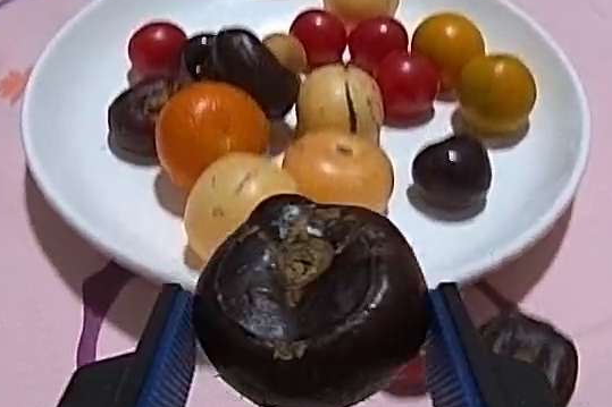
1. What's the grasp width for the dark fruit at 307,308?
I'd say 3.8 cm.
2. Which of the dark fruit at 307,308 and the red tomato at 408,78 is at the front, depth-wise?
Pretty sure it's the dark fruit.
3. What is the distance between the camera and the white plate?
28.4 cm from the camera.
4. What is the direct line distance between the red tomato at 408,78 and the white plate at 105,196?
I get 14.6 cm.
